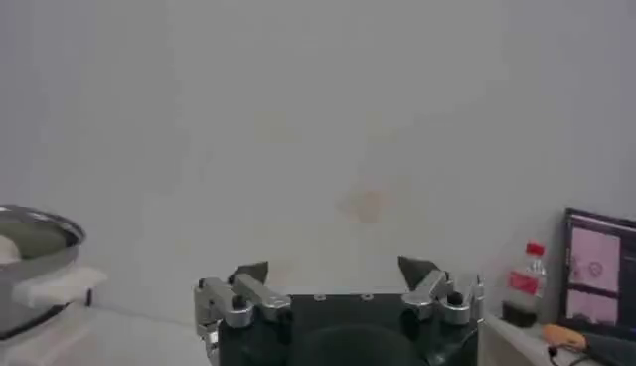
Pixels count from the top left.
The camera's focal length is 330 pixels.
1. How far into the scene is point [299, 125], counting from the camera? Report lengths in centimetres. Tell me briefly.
63.8 centimetres.
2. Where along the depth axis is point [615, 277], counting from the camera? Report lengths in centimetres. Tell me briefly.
66.4 centimetres.
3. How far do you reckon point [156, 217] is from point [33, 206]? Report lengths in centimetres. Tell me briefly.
Estimated: 23.9 centimetres.
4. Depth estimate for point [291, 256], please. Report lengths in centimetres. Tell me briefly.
Depth: 65.0 centimetres.
